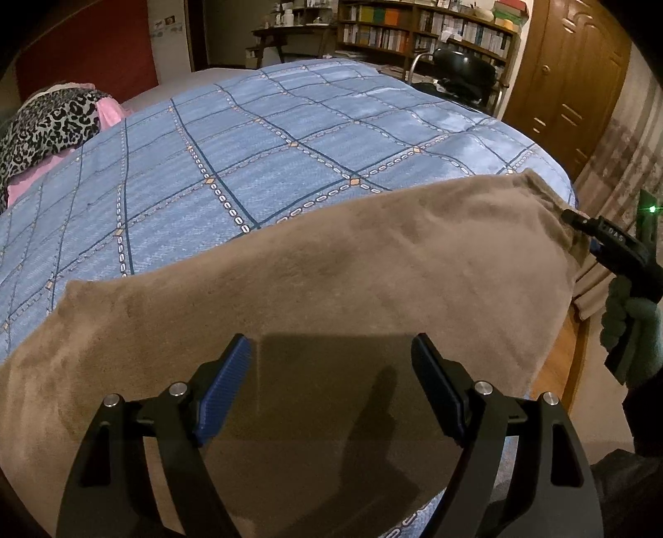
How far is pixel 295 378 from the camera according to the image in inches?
4.78

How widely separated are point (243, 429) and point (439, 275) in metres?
0.152

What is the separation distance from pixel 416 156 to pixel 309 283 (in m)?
0.264

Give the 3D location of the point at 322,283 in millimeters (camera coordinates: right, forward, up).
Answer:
(-4, 153, -7)

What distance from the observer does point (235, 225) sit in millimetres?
234

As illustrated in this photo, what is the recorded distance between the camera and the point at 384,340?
0.449ft

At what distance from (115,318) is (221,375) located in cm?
11.0

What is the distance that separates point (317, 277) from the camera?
15.4 centimetres

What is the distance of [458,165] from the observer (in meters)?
0.286

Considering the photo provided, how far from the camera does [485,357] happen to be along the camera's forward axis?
13.6 centimetres

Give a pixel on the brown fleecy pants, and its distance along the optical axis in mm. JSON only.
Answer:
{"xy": [314, 272], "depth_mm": 155}

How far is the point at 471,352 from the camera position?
0.137 m

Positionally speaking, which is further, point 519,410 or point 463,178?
point 463,178

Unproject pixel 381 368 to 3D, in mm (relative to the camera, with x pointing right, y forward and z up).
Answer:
(28, 128, -51)

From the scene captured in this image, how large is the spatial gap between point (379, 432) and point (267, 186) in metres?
0.259

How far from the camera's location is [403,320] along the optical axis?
0.145 meters

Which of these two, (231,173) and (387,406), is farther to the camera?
(231,173)
